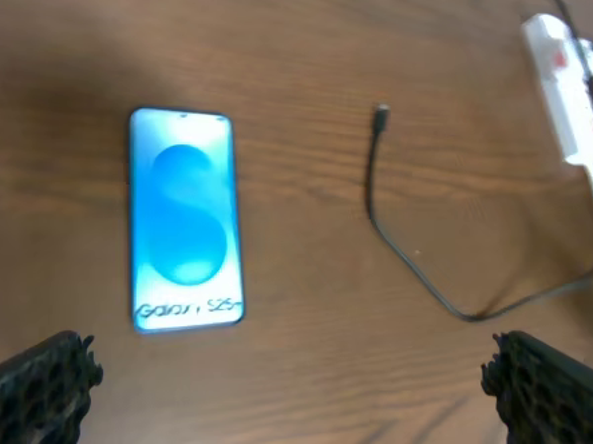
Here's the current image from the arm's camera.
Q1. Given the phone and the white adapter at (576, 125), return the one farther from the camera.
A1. The white adapter.

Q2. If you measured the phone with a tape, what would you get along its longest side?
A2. Approx. 6.1 inches.

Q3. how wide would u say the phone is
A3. Approx. 2.9 inches.

